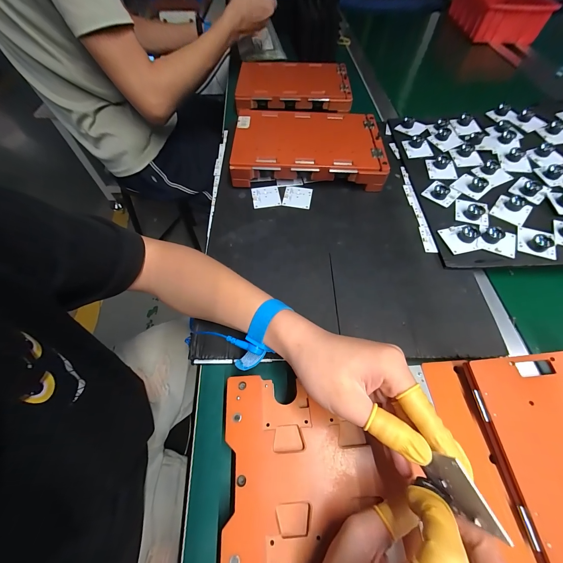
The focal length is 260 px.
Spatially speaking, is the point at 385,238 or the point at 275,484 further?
the point at 385,238

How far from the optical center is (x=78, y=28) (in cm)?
38.1

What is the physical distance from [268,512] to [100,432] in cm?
20.7

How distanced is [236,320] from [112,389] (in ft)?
0.652

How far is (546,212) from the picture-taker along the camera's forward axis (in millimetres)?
375

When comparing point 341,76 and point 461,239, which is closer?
point 461,239

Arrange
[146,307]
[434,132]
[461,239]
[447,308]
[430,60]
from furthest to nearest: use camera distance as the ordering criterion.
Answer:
[430,60] → [146,307] → [434,132] → [461,239] → [447,308]

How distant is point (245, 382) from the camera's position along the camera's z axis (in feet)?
0.857

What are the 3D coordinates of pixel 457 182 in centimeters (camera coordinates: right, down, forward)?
(28.6, -16.1, 41.8)

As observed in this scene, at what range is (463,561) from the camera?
0.406 ft

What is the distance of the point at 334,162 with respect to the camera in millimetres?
402

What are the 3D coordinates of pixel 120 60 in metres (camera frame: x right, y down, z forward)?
(-0.257, -0.353, 0.412)

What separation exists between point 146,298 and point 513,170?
75.2 centimetres

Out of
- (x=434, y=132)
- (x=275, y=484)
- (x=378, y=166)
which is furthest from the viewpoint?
(x=434, y=132)

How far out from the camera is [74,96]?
512mm

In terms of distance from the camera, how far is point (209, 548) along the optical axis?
0.730 feet

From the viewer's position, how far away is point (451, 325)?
1.018 ft

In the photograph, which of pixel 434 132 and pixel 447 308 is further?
pixel 434 132

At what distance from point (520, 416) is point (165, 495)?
1.573 ft

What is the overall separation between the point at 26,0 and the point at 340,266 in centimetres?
62.0

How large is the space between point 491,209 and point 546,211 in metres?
0.073

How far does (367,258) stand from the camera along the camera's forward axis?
36.3cm

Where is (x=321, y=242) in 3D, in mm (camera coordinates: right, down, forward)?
(58, -56, 371)
